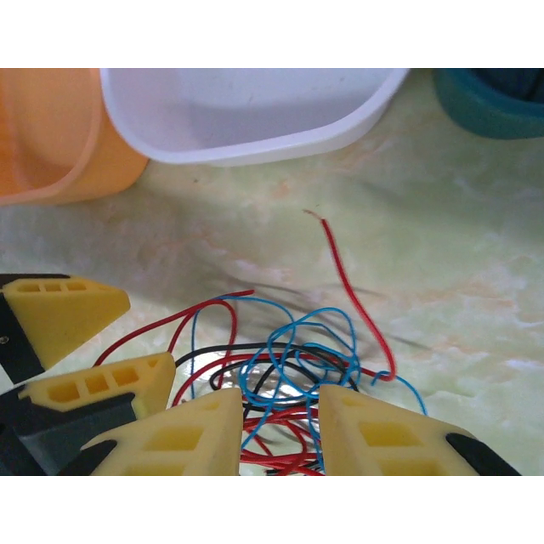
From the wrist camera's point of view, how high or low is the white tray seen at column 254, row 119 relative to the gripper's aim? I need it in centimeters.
7.3cm up.
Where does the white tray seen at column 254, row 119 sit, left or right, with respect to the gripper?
Left.
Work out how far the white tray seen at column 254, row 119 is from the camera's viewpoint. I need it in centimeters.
22.0cm.
